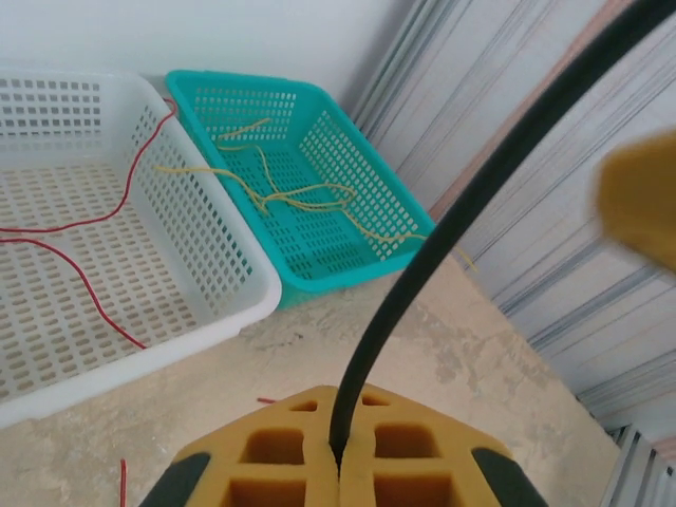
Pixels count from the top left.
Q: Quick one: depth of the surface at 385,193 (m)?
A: ~0.597 m
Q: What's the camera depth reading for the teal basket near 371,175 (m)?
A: ~0.610 m
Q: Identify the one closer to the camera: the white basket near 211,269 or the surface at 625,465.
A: the white basket near 211,269
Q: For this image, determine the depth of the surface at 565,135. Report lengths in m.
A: ~0.626 m
